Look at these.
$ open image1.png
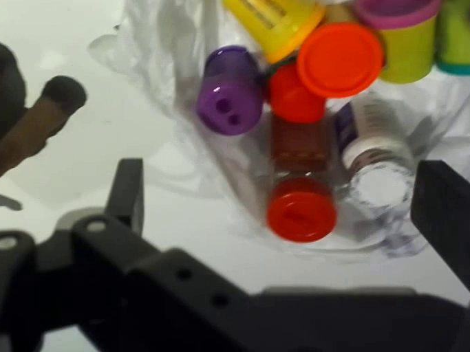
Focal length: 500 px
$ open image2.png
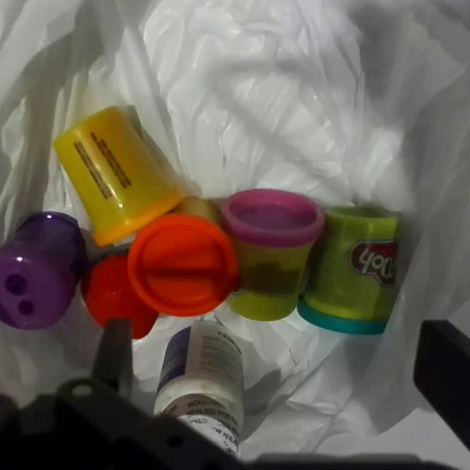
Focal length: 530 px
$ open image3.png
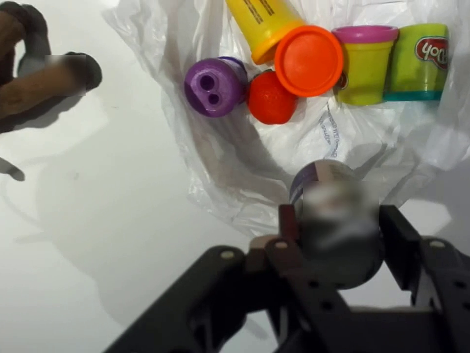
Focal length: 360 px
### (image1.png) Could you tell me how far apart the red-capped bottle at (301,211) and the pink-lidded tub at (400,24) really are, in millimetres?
129 millimetres.

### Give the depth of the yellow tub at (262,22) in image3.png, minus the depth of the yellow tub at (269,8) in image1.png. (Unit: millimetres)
-50 millimetres.

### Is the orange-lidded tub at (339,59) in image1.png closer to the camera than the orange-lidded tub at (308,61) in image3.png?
No.

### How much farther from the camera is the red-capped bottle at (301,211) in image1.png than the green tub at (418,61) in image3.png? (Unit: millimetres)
48 millimetres.

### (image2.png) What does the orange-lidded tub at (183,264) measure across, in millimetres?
51 millimetres.

